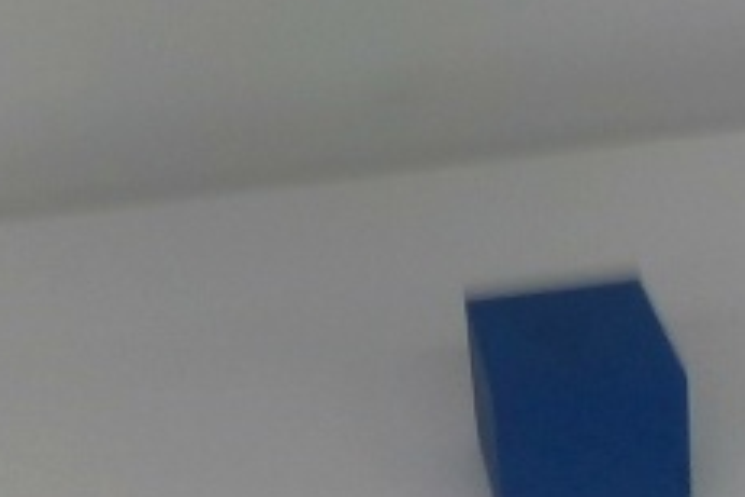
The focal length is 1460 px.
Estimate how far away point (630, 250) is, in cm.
52.8
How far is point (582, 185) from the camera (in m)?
0.576
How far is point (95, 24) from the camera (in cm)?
61.5
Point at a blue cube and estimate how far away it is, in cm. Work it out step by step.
Position in the image: (572, 356)
Endpoints: (480, 420), (685, 395)
Apparent size = √((685 - 480)² + (420 - 395)²) = 207 px
Actual size ≈ 5.2 cm
Distance from the camera = focal length · actual size / apparent size = 1460 · 5.2 / 207 = 36.7 cm
